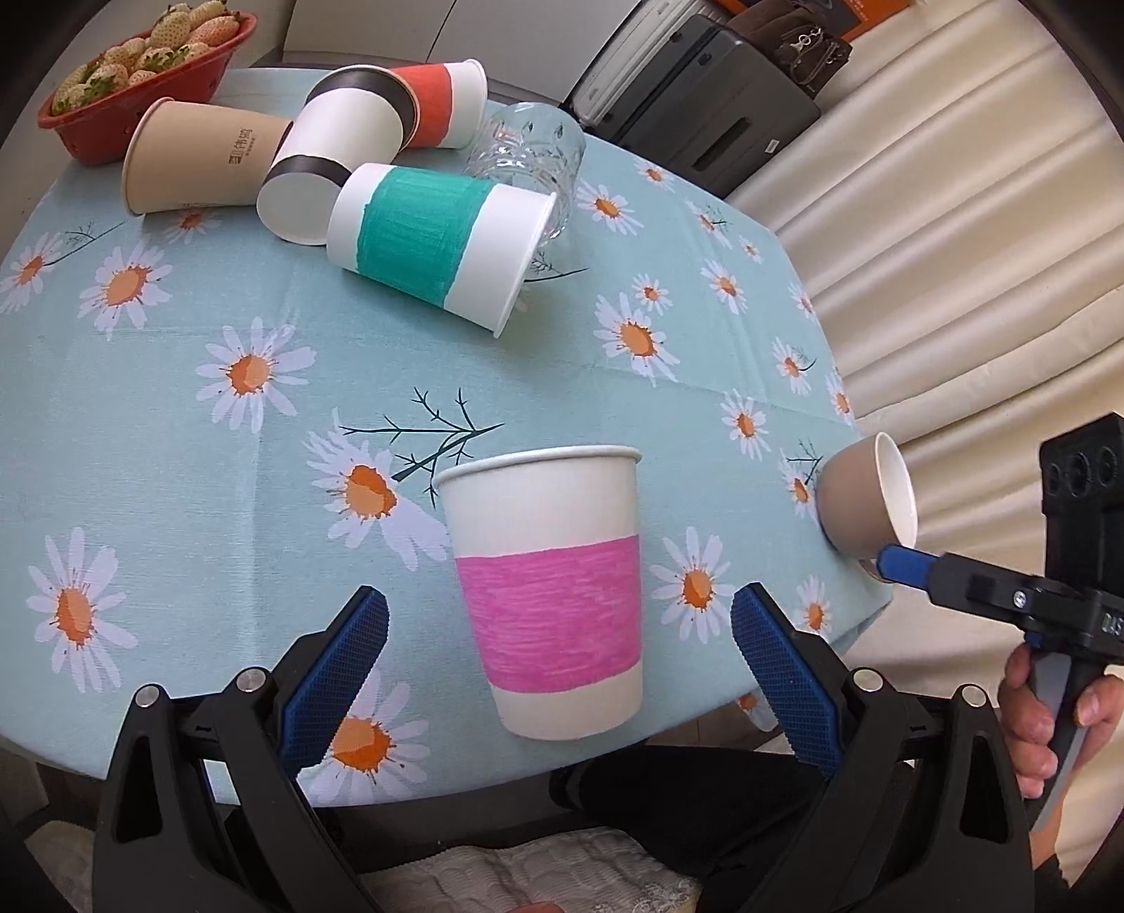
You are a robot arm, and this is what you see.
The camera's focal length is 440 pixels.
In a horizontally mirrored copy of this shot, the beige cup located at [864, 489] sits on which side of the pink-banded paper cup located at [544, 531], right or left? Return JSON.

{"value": "left"}

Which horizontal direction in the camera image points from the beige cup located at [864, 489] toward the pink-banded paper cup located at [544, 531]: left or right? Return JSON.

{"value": "left"}

